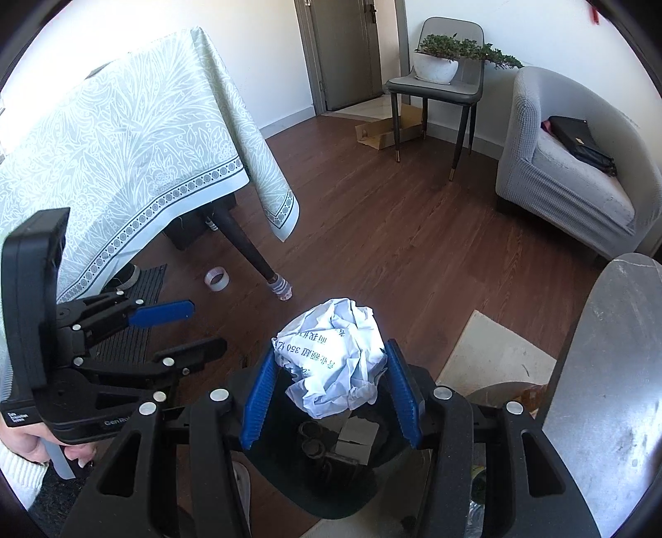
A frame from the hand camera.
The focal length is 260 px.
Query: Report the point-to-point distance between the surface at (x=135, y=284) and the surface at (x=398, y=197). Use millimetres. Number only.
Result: 1247
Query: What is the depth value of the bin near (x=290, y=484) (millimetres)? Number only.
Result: 280
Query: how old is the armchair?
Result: Can't tell from a photo.
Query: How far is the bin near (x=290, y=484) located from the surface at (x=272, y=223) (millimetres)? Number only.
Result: 457
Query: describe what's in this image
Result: A black gripper with blue pads holds a crumpled ball of printed paper over a dark bin, in a room with a cloth-covered table, a chair with a potted plant on it and a light grey armchair.
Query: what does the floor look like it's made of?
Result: It looks like dark reddish-brown wood or wood-look laminate.
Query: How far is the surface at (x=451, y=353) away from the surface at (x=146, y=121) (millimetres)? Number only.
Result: 793
